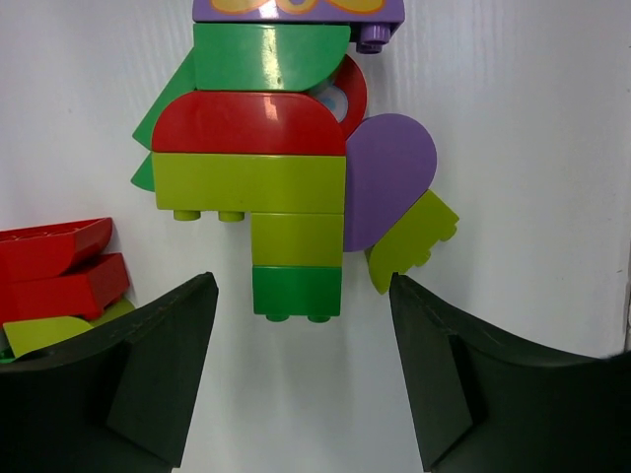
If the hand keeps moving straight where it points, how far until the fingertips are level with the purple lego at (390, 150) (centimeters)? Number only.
4.4

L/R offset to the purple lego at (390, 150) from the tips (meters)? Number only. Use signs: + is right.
+0.036

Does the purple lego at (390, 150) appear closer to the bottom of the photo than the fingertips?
no

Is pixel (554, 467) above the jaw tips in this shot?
no

